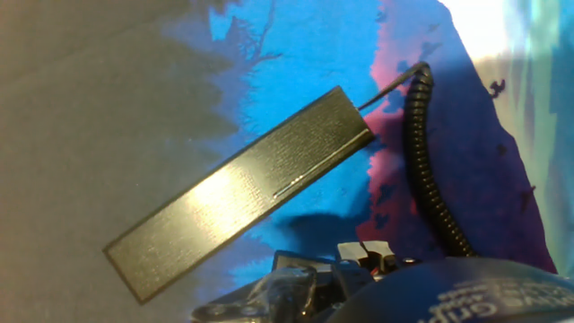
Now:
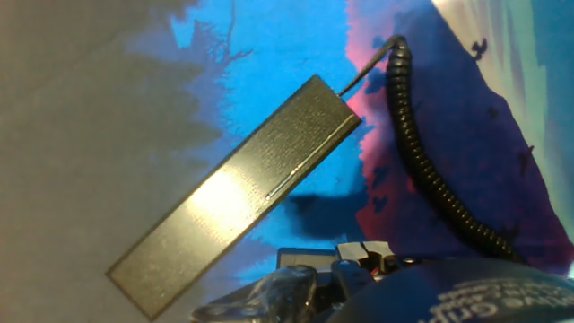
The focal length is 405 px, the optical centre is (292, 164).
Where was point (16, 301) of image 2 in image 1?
[5, 263]
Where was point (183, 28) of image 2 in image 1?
[220, 22]
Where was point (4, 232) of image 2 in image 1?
[6, 193]
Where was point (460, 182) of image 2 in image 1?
[461, 211]
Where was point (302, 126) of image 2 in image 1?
[319, 133]
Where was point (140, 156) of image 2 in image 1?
[155, 138]
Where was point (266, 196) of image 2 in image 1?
[274, 195]
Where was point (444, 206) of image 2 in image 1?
[444, 232]
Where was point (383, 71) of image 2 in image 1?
[403, 94]
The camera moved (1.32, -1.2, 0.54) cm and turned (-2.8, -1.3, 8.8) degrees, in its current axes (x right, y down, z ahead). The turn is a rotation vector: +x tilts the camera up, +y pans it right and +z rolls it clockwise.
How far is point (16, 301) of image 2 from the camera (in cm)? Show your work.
In image 1: (5, 263)
Lens distortion: small
With the camera's turn undone = (5, 263) rotated by (2.8, 1.3, -8.8) degrees = (39, 282)
Parallax in x = 39 − 16 = 23 px
Pixels from centre = 39 − 292 = -253 px
Depth = (focal length × move right − pixels from centre × move ahead) ÷ parallax = (405 × 1.32 − (-253) × 0.54) ÷ 23 = (534.6 − (-136.62)) ÷ 23 = 671.22 ÷ 23 = 29.2 cm
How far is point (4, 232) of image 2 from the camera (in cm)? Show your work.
In image 1: (6, 193)
Lens distortion: small
With the camera's turn undone = (6, 193) rotated by (2.8, 1.3, -8.8) degrees = (27, 215)
Parallax in x = 27 − 4 = 23 px
Pixels from centre = 27 − 292 = -265 px
Depth = (focal length × move right − pixels from centre × move ahead) ÷ parallax = (405 × 1.32 − (-265) × 0.54) ÷ 23 = (534.6 − (-143.1)) ÷ 23 = 677.7 ÷ 23 = 29.5 cm
